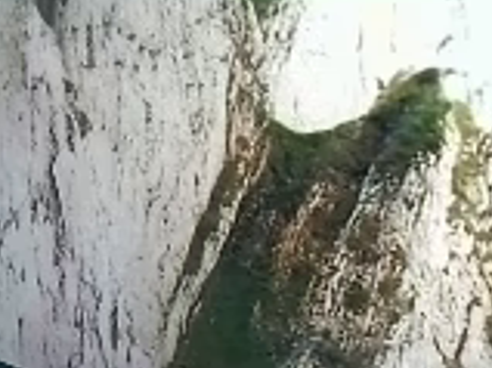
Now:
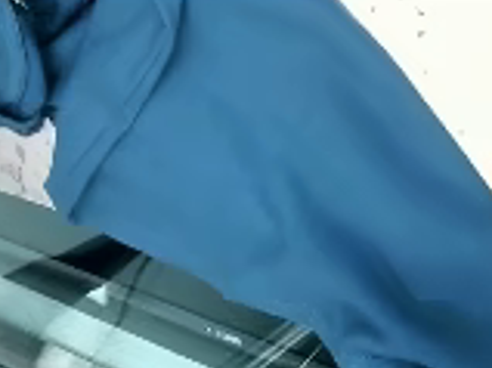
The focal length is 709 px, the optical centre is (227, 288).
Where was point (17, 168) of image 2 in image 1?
out of view
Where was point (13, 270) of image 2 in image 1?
out of view
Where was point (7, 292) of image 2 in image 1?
out of view
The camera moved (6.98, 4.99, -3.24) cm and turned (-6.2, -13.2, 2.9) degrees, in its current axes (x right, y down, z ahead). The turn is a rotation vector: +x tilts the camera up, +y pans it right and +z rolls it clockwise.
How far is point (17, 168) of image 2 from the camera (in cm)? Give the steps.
Match in image 1: out of view, so can't triangulate
Depth by eye: about 56.8 cm
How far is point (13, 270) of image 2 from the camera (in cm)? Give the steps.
Match in image 1: out of view, so can't triangulate
Depth by eye: about 60.4 cm
